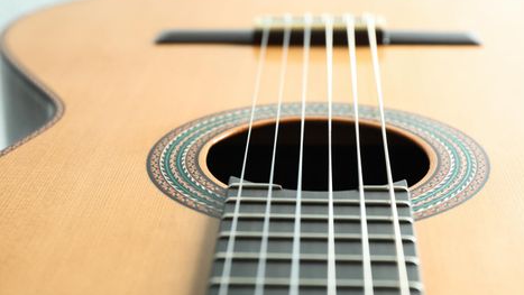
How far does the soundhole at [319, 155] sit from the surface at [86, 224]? 122 mm
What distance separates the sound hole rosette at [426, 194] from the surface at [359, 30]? 167 mm
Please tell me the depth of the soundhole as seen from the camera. 455 mm
